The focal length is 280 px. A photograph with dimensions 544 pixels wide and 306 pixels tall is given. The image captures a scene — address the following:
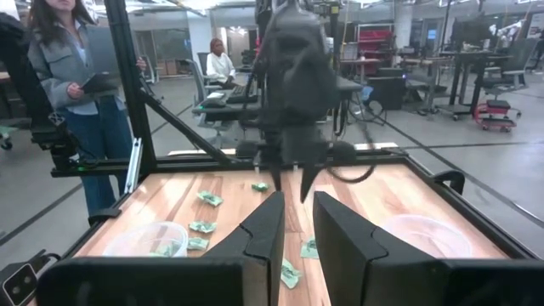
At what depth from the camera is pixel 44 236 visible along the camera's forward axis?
1.990 meters

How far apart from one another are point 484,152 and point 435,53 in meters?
1.760

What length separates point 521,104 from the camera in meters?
4.706

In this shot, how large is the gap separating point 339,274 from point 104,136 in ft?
5.273

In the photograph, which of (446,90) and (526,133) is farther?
(446,90)

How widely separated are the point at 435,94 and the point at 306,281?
4840 millimetres

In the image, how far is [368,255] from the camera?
61 mm

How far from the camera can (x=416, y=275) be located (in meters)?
0.043

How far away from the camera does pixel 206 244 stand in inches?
19.42

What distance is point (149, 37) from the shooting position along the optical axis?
12.675 ft

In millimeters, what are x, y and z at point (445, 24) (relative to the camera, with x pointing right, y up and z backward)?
(2524, 1907, -3984)

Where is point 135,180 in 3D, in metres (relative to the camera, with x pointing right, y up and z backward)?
(-0.363, -0.068, -0.727)

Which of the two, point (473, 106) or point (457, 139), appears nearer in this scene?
point (457, 139)

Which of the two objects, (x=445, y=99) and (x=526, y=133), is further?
(x=445, y=99)

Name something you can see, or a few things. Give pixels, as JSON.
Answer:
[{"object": "person", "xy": [72, 81]}]

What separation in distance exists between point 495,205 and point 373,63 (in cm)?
262.9

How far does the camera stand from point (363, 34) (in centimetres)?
399.0

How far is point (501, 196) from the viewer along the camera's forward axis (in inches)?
91.17
